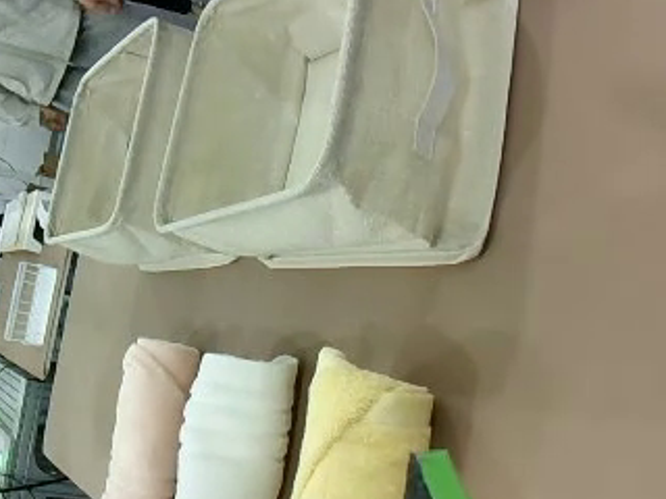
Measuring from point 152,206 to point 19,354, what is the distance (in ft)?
5.10

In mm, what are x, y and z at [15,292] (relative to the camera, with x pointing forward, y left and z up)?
(2148, 958, -127)

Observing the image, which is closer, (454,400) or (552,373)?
(552,373)

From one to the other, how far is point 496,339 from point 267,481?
0.22 m

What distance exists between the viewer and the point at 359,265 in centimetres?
56.6

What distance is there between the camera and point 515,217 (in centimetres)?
46.4

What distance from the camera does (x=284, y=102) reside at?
70.0 centimetres

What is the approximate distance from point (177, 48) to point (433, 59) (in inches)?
12.72

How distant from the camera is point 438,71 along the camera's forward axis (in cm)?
47.2

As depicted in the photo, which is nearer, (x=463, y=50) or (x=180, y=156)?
(x=463, y=50)

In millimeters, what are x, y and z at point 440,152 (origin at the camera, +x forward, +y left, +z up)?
(470, -68, 60)

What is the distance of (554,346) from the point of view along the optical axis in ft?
1.36

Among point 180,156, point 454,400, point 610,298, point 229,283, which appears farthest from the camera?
point 229,283

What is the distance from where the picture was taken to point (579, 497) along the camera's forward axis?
37.3 centimetres

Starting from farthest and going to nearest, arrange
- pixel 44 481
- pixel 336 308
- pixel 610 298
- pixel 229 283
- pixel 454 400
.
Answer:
pixel 44 481, pixel 229 283, pixel 336 308, pixel 454 400, pixel 610 298

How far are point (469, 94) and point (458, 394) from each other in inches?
7.58

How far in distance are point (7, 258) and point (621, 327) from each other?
7.520 ft

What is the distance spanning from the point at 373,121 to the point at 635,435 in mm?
224

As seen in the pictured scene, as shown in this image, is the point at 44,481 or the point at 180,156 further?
the point at 44,481

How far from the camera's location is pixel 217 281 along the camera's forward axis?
30.31 inches

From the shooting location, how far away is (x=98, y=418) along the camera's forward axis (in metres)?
0.96

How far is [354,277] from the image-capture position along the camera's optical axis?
583 millimetres

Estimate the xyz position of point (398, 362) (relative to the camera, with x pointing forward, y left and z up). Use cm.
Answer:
(52.0, -4.6, -7.8)
